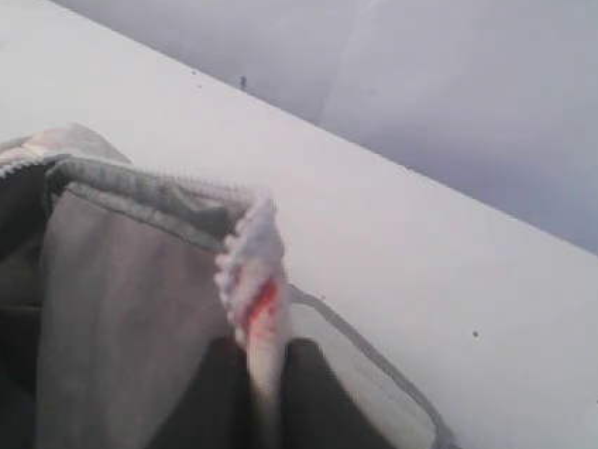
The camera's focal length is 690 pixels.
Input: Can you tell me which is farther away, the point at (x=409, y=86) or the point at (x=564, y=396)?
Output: The point at (x=409, y=86)
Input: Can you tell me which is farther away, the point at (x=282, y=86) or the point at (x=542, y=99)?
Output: The point at (x=282, y=86)
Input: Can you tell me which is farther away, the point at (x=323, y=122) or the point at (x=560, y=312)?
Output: The point at (x=323, y=122)
